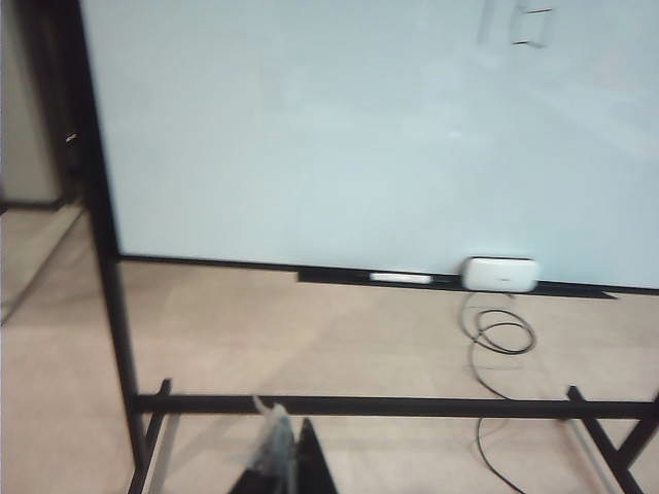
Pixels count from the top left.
The whiteboard at (340,133) is at a depth of 0.71 meters.
From the viewpoint of this photo, the surface at (199,333) is 1.63 meters away.
The surface at (226,461) has a depth from the camera of 1.24 meters.
